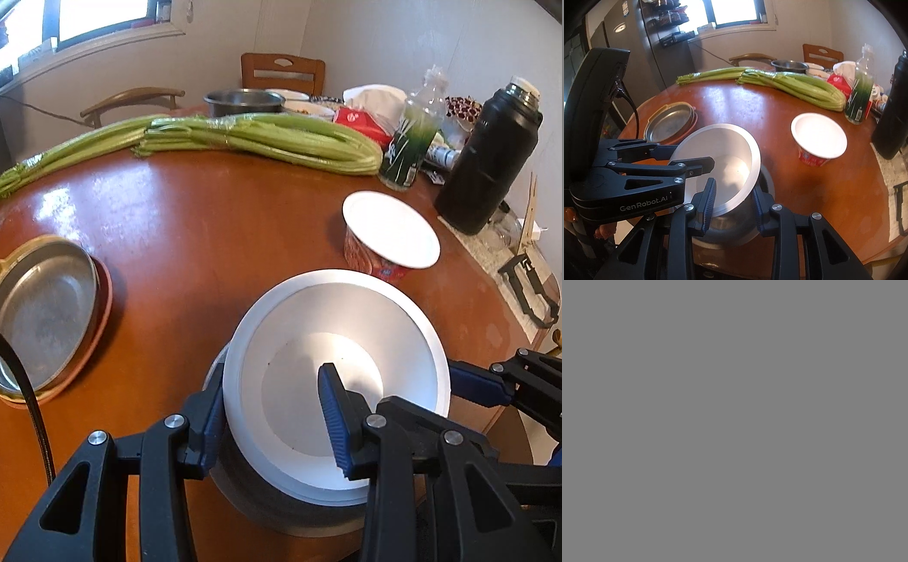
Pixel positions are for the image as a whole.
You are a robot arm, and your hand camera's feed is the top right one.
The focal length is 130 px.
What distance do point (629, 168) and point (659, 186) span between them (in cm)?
3.5

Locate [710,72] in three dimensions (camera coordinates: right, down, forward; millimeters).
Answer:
(-109, -353, 549)

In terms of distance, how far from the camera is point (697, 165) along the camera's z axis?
13.0cm

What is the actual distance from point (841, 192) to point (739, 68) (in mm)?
562

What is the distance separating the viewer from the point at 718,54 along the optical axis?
1164 millimetres

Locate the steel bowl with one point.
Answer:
(736, 232)

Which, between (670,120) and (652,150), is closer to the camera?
(652,150)

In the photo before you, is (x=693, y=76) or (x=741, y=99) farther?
(x=693, y=76)

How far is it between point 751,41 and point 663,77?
0.899m

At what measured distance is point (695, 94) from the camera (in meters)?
0.493

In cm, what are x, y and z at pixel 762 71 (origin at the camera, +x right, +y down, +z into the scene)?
(10.6, -27.7, 42.5)

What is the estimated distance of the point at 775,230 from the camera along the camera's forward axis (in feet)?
0.216

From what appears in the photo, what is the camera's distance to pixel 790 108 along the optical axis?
335 mm

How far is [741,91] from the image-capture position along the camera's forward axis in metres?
0.441

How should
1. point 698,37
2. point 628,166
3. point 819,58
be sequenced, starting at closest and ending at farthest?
1. point 628,166
2. point 819,58
3. point 698,37

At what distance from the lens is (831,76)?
12.14 inches

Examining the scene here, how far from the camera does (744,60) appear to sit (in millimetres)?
1160

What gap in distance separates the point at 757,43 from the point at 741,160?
4.483ft
